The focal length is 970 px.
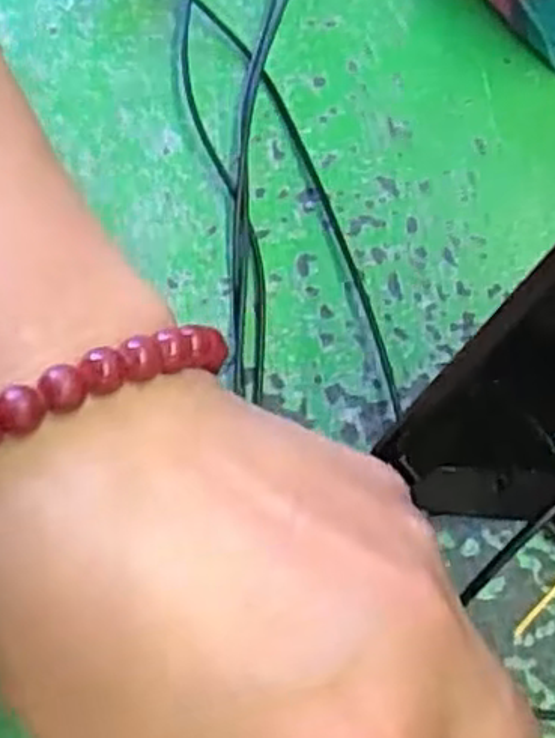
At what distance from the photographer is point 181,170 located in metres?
0.264

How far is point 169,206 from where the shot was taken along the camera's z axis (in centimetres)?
26.0

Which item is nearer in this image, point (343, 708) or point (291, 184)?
point (343, 708)

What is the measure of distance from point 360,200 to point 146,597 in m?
0.135

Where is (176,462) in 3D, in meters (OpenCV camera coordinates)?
(-0.017, 0.016, 0.170)

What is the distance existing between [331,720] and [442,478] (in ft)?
0.244

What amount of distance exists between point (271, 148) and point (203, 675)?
0.152m

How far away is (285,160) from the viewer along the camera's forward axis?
0.863 ft

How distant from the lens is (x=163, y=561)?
0.162 m

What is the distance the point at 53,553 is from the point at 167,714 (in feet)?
0.101

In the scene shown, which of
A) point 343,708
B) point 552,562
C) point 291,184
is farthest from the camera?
point 291,184

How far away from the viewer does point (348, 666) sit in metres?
0.157

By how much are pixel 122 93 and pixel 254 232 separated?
5.7cm

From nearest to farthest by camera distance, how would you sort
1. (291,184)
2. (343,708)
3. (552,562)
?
(343,708) → (552,562) → (291,184)

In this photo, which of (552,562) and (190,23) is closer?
(552,562)

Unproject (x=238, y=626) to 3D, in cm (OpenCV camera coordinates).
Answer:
(-0.6, 4.0, 15.8)

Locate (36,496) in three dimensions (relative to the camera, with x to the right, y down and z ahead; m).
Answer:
(-0.039, 0.020, 0.162)

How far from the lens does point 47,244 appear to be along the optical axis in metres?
0.184

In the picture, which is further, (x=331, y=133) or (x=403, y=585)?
(x=331, y=133)

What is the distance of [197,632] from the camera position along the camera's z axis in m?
0.158

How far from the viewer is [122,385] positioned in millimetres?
172

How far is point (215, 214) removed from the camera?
0.855 ft

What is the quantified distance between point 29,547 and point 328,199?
5.29 inches
